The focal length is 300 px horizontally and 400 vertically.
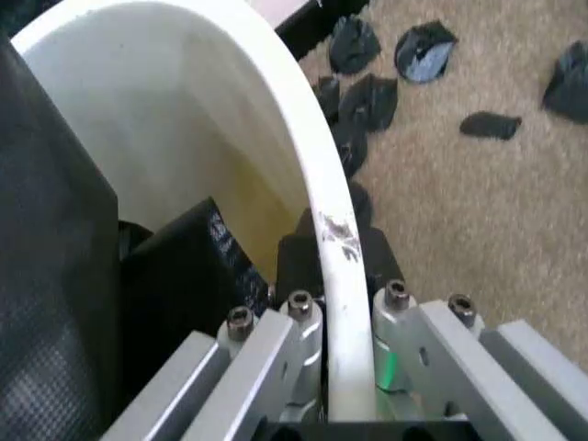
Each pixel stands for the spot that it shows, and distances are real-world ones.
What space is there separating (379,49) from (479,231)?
0.694 feet

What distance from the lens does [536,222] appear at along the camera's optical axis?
0.914 feet

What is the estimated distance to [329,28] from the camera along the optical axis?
1.368 ft

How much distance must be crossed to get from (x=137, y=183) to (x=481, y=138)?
0.334 m

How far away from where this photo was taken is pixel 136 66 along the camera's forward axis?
0.164 m

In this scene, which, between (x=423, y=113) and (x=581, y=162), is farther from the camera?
(x=423, y=113)

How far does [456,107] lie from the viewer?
1.096 ft

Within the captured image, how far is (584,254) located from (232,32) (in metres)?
0.324

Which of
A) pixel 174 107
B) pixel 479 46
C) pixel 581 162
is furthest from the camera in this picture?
pixel 479 46

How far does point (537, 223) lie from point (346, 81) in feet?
0.799

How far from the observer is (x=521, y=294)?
0.269m

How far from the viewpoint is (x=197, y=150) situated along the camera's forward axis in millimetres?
195

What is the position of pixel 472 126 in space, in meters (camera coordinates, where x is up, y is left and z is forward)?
(0.079, -0.199, 0.322)

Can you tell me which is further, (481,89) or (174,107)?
(481,89)

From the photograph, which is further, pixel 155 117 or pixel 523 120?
pixel 523 120

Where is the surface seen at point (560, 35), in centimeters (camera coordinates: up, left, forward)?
(14.8, -28.5, 31.1)

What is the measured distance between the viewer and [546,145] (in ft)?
0.954

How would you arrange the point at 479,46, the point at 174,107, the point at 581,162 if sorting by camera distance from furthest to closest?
the point at 479,46 > the point at 581,162 > the point at 174,107

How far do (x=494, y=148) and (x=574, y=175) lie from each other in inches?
2.63

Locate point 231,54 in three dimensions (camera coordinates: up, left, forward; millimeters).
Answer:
(57, 26, 134)

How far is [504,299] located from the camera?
273 millimetres

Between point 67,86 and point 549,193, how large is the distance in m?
0.392

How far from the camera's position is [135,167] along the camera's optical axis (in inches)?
8.03
